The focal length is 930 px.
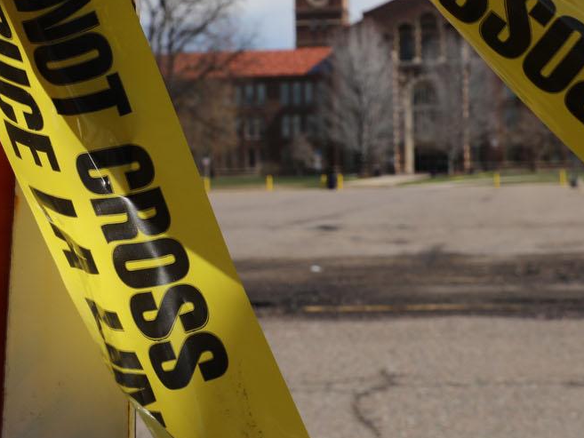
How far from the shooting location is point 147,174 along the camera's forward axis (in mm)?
1176

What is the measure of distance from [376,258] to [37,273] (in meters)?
9.60

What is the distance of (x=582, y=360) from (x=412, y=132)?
207 ft

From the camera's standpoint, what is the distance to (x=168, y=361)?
45.3 inches

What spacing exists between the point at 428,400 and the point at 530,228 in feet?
31.9

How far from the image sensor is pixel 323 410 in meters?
4.72

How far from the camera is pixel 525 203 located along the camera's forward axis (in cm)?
2107

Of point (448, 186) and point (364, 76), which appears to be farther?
point (364, 76)

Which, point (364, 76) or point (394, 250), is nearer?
point (394, 250)

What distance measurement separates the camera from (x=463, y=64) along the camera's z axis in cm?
6160

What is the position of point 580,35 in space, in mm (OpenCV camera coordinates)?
(401, -254, 1271)

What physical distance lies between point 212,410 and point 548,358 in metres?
4.77

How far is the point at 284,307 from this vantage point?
25.0 ft

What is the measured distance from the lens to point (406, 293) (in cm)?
811

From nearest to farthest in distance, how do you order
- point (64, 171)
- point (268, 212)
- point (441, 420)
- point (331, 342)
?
point (64, 171) < point (441, 420) < point (331, 342) < point (268, 212)

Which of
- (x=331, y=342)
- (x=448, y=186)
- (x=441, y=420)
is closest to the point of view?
(x=441, y=420)

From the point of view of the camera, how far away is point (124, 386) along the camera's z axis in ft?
3.79

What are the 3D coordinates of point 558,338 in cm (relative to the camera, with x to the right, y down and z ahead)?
(176, 79, 615)

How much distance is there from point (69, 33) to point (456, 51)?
205 ft

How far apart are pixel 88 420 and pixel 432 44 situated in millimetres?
69867

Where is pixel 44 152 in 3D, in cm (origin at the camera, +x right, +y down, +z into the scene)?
(-30, -8, 116)

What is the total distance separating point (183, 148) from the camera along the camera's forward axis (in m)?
1.20

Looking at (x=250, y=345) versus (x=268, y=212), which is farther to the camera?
(x=268, y=212)
